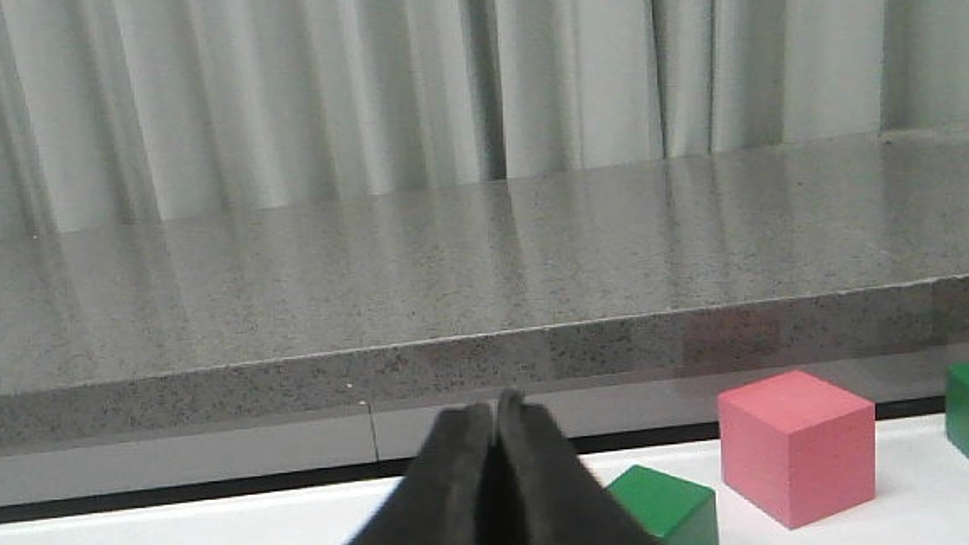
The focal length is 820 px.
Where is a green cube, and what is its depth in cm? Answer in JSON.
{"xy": [669, 507], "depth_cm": 40.9}
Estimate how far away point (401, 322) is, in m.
0.589
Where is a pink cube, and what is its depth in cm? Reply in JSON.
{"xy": [797, 433], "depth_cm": 44.4}
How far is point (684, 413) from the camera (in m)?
0.562
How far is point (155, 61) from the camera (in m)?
1.137
